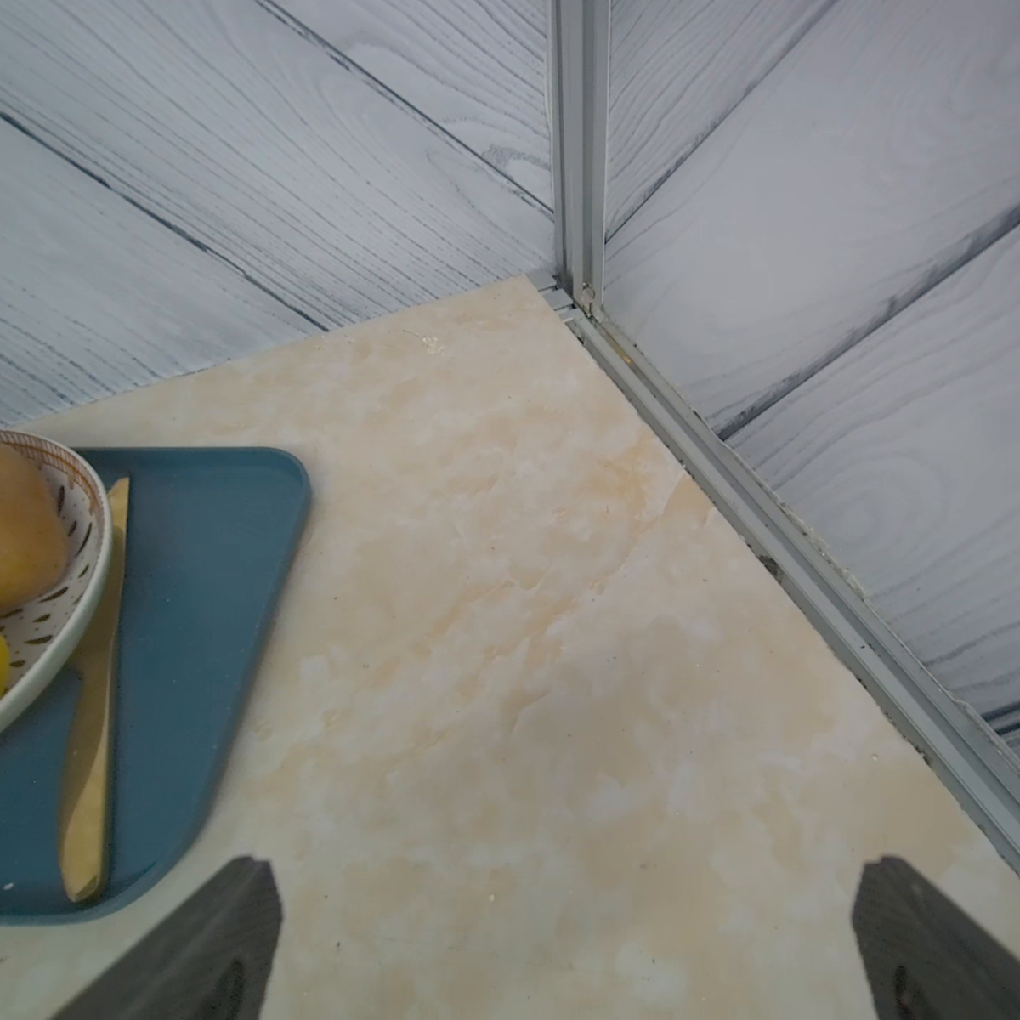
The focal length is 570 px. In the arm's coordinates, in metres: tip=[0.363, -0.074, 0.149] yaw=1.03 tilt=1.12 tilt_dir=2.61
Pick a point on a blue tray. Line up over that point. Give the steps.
Blue tray: pixel (201, 617)
Where the gripper would land: (592, 937)
Offset right in the picture: about -0.189 m
Offset up in the picture: about 0.118 m
Picture right, in the arm's axes = (cos(yaw), sin(yaw)) = (cos(1.03), sin(1.03)) = (0.515, 0.857)
Picture up, in the arm's axes = (-sin(yaw), cos(yaw)) = (-0.857, 0.515)
Move = offset right * picture right + offset up * picture up = -0.189 * (0.515, 0.857) + 0.118 * (-0.857, 0.515) = (-0.198, -0.101) m
Target = tip + move = (0.363, -0.074) + (-0.198, -0.101) = (0.165, -0.175) m
Distance to move = sqrt((-0.198)^2 + (-0.101)^2) = 0.222 m
Lined up already (within 0.02 m)? 0.222 >= 0.02, so no
